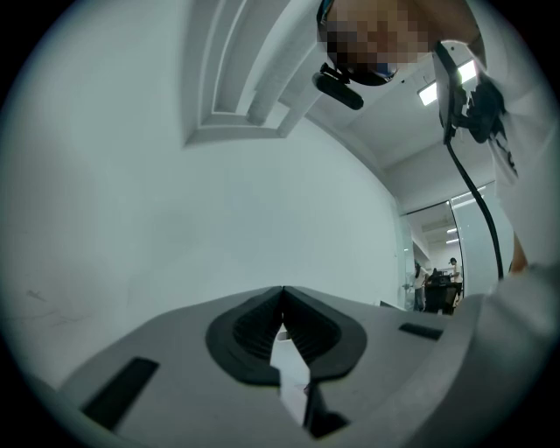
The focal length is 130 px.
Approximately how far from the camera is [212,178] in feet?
1.778

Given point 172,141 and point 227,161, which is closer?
point 172,141

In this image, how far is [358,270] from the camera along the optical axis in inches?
34.26

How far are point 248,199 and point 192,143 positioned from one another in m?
0.411

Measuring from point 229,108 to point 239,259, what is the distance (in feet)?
3.048

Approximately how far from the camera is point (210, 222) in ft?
1.638

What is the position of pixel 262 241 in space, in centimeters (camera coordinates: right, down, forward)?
(-8.4, 8.0, 58.6)

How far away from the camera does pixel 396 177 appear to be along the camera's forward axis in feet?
7.142

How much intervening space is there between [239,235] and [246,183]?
260 millimetres

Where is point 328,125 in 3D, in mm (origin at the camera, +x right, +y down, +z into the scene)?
(688, -1413, 1587)

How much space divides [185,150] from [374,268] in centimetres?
158.4

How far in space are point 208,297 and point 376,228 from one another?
147.3 centimetres

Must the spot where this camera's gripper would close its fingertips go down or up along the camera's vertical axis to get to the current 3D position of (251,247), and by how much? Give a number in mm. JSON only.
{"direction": "down", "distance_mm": 50}

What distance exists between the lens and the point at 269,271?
569mm

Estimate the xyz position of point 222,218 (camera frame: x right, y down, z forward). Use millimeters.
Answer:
(-244, -21, 528)

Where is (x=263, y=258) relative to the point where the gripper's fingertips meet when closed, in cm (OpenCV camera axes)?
(-8.3, 10.3, 46.1)

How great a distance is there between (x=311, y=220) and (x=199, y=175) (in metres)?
0.629

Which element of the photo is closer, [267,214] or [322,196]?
[267,214]

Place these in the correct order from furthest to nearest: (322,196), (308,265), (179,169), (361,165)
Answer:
(361,165) → (322,196) → (308,265) → (179,169)

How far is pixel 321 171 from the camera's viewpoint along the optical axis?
0.934m

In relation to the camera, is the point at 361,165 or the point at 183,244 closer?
the point at 183,244

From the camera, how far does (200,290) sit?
0.420m

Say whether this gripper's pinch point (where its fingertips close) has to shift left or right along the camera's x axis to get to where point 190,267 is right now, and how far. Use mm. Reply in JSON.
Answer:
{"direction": "left", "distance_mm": 346}

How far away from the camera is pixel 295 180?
0.774m

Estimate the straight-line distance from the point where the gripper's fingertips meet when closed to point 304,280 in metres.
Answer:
0.590

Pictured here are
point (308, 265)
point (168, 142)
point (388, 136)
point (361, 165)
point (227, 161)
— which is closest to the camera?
point (168, 142)

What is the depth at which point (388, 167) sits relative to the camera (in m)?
2.309
